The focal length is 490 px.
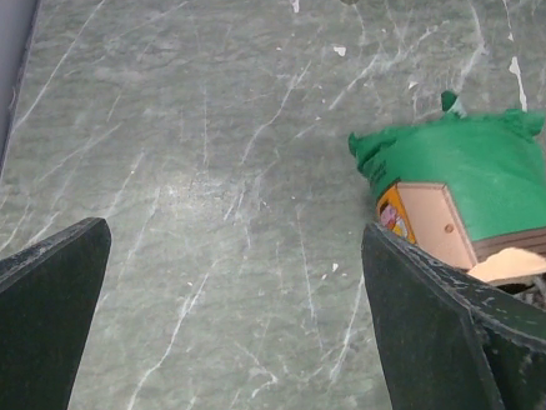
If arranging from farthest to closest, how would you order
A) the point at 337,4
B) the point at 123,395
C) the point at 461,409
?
the point at 337,4
the point at 123,395
the point at 461,409

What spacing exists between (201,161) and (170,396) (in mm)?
203

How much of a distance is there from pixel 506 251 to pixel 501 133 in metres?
0.086

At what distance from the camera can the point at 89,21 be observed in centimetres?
50.0

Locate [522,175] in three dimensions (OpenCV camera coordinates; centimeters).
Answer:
(15.5, -1.9, 30.7)

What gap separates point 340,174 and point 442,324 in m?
0.367

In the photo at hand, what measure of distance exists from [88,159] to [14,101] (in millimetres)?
106

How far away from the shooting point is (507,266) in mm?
283

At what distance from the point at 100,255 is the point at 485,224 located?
22.7cm

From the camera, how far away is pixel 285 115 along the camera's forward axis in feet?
1.552

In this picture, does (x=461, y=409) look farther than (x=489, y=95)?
No

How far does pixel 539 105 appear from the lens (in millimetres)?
484

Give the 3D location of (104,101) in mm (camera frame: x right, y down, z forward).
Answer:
(-167, -102, 473)

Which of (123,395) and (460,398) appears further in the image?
(123,395)

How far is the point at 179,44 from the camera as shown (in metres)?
0.494

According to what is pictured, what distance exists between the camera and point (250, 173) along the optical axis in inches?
17.92

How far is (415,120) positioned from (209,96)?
0.203m

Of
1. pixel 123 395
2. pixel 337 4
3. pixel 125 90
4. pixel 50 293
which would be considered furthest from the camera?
pixel 337 4

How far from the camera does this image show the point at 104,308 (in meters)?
0.415

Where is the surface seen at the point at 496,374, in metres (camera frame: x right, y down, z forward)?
(0.034, 0.026, 0.077)

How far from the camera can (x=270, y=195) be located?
17.68 inches

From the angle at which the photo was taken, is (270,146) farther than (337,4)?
No

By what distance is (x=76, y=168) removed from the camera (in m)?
0.452
